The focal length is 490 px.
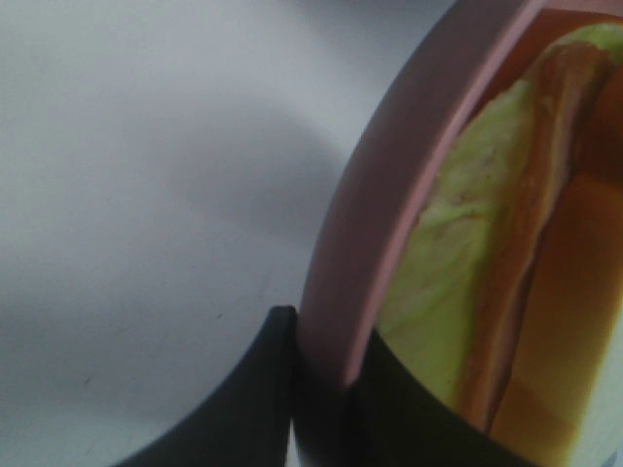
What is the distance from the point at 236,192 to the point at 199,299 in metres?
0.07

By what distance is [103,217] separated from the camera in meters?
0.26

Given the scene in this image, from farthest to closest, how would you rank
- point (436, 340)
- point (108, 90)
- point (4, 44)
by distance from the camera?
point (108, 90) > point (4, 44) > point (436, 340)

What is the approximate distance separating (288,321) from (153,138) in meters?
0.19

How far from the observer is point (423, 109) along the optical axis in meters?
0.09

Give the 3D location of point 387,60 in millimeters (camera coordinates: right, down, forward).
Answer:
(58, -117, 370)

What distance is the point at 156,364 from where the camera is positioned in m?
0.30

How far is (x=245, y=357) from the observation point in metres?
0.09

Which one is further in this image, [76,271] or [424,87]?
[76,271]

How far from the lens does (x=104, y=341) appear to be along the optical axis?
0.27 m

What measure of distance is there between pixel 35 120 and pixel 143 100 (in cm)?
5.2

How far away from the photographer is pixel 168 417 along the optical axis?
12.23 inches

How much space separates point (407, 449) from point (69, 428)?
26.8 cm

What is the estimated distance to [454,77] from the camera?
0.09 metres

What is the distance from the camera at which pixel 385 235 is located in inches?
3.28

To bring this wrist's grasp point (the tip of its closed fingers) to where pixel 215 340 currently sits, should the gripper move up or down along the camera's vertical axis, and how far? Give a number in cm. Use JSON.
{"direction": "down", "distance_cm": 5.1}

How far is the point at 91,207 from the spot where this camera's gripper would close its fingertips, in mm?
177

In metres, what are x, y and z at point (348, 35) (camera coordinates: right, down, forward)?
(0.025, -0.125, 0.340)

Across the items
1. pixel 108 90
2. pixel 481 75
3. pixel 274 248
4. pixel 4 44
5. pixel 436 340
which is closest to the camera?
pixel 481 75

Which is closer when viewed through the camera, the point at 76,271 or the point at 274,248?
the point at 76,271

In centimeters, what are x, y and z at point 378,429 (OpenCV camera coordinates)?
(0.9, 3.0, 6.8)

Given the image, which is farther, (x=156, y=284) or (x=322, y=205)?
(x=322, y=205)

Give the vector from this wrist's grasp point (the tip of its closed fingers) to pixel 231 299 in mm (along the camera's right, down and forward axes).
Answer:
(-53, 24, 201)

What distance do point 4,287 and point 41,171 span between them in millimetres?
58

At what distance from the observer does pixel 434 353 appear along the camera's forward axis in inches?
4.99

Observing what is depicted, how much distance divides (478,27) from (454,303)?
6.7 centimetres

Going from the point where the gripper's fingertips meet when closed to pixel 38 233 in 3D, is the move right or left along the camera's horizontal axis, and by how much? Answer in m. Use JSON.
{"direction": "left", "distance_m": 0.133}
